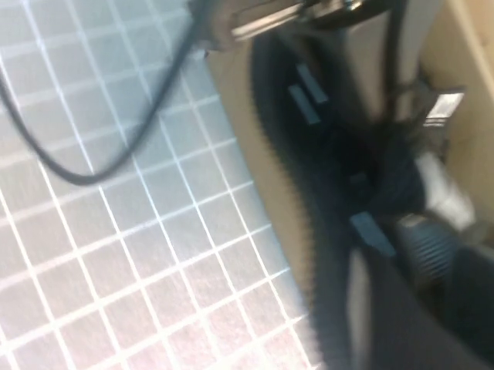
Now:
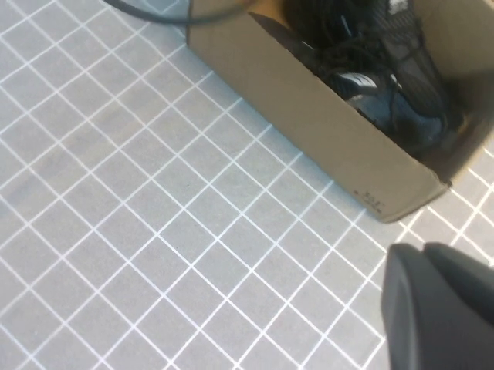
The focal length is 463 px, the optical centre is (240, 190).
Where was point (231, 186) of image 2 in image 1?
[180, 230]
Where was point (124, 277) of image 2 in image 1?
[17, 285]
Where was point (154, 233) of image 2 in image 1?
[73, 249]
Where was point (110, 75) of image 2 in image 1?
[107, 55]
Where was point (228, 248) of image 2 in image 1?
[146, 297]
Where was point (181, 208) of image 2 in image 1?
[116, 232]
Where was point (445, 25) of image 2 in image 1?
[471, 162]
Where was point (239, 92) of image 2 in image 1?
[235, 133]
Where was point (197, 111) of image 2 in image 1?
[181, 133]
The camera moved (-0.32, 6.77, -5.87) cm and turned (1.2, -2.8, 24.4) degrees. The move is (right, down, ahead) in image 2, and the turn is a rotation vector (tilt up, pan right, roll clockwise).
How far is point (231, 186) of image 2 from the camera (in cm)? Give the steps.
Match in image 1: (180, 230)
Lens distortion: small
With the camera's turn undone = (180, 230) rotated by (-1.2, 2.8, -24.4) degrees = (226, 256)
Shift in y = 256 - 186 = 70 px
Pixels from centre = 256 - 190 = 66 px
Depth = (focal length · move down - pixels from centre · move ahead) / shift = (463 · 6.77 - 66 · (-5.87)) / 70 = (3134.51 - (-387.42)) / 70 = 3521.93 / 70 = 50.3 cm
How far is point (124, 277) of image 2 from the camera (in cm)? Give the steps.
Match in image 1: (17, 285)
Lens distortion: small
With the camera's turn undone = (17, 285) rotated by (-1.2, 2.8, -24.4) degrees = (102, 371)
Shift in y = 371 - 277 = 94 px
Pixels from centre = 371 - 190 = 181 px
Depth = (focal length · move down - pixels from centre · move ahead) / shift = (463 · 6.77 - 181 · (-5.87)) / 94 = (3134.51 - (-1062.47)) / 94 = 4196.98 / 94 = 44.6 cm
